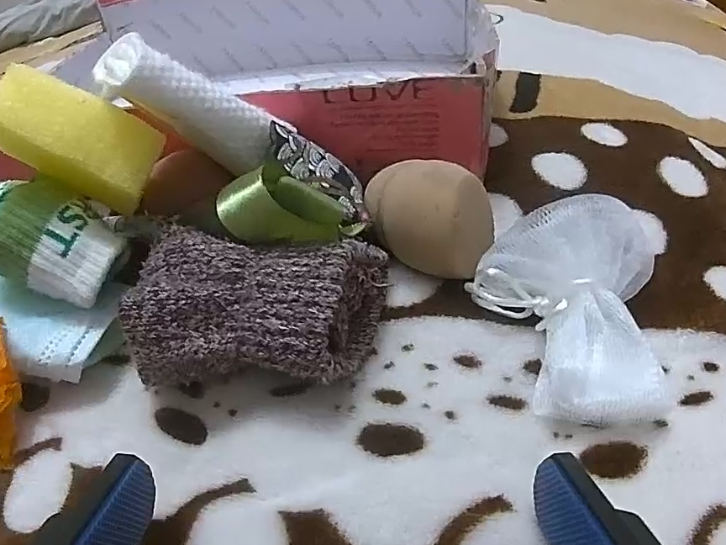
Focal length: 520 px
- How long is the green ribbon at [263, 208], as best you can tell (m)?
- 0.039 m.
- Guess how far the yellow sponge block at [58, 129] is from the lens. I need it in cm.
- 14.2 cm.
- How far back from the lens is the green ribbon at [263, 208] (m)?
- 0.152 m.
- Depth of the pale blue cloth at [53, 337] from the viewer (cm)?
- 15.5 cm.
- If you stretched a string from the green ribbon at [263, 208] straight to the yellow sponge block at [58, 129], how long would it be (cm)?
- 7.6 cm.
